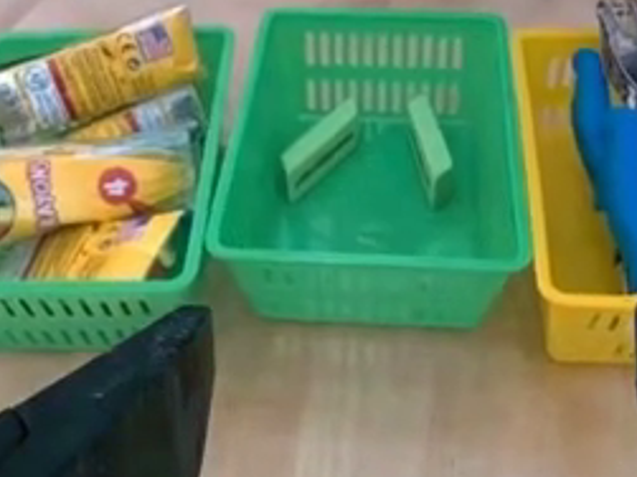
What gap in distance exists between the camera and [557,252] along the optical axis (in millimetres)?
354

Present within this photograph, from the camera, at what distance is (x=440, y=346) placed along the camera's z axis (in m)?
0.326

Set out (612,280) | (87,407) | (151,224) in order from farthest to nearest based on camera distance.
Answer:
(612,280) → (151,224) → (87,407)

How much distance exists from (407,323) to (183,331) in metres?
0.236

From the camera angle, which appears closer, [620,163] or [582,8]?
[620,163]

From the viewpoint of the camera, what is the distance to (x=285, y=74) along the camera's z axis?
395mm

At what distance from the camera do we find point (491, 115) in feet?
1.192

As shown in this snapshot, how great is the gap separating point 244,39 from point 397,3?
0.095 meters

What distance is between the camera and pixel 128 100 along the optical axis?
364mm

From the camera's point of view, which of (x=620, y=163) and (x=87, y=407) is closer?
(x=87, y=407)

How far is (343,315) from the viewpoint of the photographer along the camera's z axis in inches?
12.75

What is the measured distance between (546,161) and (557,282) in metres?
0.071

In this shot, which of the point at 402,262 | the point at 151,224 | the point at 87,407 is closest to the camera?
the point at 87,407

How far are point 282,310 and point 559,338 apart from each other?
10.6 cm

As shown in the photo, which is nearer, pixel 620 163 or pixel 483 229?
pixel 620 163

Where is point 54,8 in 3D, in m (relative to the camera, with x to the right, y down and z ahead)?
(-0.162, -0.141, 0.502)

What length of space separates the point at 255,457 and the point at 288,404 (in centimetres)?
2.4

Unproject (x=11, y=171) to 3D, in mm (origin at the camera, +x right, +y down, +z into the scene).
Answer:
(-115, -25, 310)

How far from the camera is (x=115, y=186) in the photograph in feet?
1.067

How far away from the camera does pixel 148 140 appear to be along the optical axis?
344mm

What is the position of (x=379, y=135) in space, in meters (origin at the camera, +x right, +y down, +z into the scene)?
(0.030, -0.051, 0.405)

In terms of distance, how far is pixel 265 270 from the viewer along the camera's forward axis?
29.5cm

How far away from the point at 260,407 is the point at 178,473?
22.3 cm
